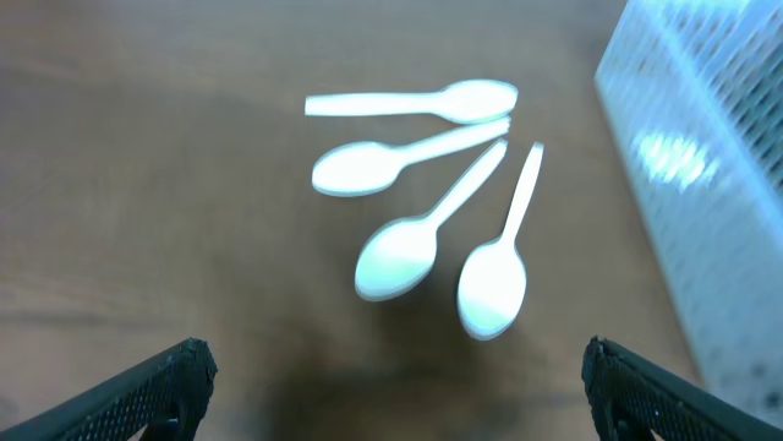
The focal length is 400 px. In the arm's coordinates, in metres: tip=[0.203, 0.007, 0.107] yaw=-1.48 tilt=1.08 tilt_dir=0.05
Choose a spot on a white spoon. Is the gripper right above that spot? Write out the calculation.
White spoon: pixel (477, 99)
Spot straight below the gripper: (369, 433)
Error right in the image ≈ 0.079 m
Error up in the image ≈ 0.251 m
Image right, in the arm's axes = (cos(yaw), sin(yaw)) = (cos(-1.48), sin(-1.48)) = (0.091, -0.996)
Image up, in the arm's axes = (-sin(yaw), cos(yaw)) = (0.996, 0.091)
Move = error right × image right + error up × image up = 0.079 × (0.091, -0.996) + 0.251 × (0.996, 0.091) = (0.257, -0.056) m
Target = tip + move = (0.203, 0.007) + (0.257, -0.056) = (0.460, -0.049) m
Length of the move = √(0.257² + (-0.056)²) = 0.263 m
Lined up (within 0.02 m)? 0.263 ≥ 0.02, so no
